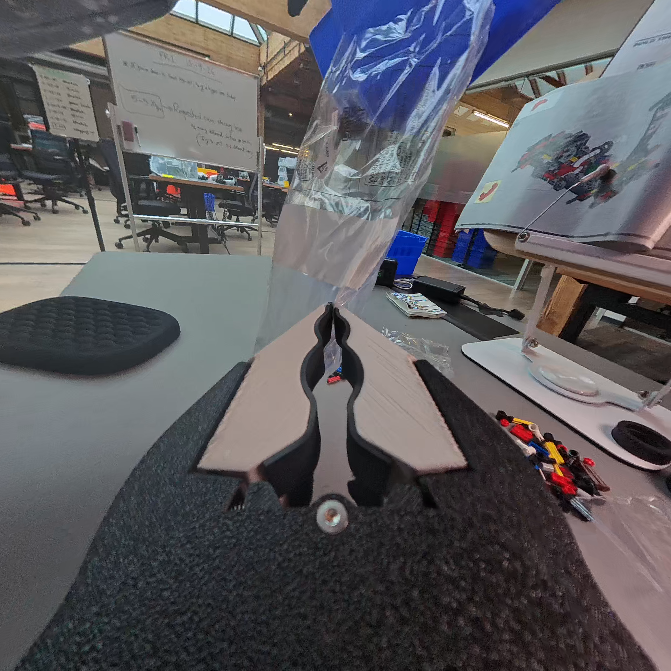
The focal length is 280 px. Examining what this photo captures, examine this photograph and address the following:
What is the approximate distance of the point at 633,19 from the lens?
2.57 meters

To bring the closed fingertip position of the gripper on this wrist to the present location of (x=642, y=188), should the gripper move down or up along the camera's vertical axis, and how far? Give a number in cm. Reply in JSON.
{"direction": "up", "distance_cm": 11.9}

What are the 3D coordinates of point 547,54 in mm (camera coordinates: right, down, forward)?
(2396, -3173, 3177)

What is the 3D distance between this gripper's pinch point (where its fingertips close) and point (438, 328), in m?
0.37

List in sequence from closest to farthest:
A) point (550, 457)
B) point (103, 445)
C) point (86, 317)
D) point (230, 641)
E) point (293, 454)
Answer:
point (230, 641)
point (293, 454)
point (103, 445)
point (550, 457)
point (86, 317)

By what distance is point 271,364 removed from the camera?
0.09m

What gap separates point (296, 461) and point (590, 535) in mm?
245

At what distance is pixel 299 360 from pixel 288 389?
14 millimetres

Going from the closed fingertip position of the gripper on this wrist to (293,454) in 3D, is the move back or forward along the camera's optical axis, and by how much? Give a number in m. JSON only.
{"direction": "back", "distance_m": 0.085}

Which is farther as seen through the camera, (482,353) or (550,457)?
(482,353)

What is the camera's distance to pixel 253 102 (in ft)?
6.77

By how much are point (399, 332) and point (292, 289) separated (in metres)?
0.31

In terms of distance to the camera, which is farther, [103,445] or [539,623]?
[103,445]

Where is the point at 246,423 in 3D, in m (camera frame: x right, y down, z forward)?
(-0.023, 0.023, 0.074)

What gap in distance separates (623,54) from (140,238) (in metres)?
4.03

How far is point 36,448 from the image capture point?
19.4 cm

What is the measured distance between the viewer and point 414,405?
8.0cm

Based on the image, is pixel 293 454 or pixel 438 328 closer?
pixel 293 454

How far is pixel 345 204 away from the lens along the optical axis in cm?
15.0

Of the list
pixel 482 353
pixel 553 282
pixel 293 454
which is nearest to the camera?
pixel 293 454

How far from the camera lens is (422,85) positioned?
14.7 cm

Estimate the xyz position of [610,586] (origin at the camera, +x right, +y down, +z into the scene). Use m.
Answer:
(0.163, 0.149, 0.166)

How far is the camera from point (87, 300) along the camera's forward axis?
0.36 m

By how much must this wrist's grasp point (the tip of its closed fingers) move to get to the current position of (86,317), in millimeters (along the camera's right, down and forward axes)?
(-282, -6, 166)

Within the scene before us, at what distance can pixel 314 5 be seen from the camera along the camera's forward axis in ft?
14.04

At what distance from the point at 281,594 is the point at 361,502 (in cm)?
16.8

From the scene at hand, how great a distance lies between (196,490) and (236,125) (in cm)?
266.1
